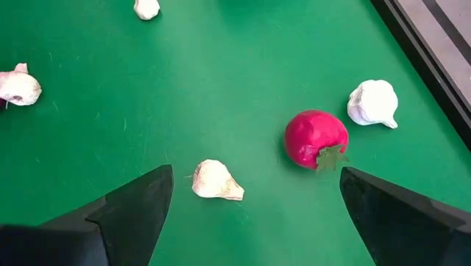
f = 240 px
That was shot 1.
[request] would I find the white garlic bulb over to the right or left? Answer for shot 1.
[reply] left
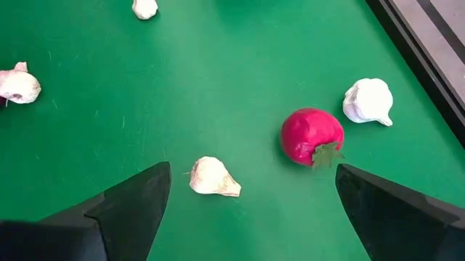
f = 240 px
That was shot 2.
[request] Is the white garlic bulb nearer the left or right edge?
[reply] left
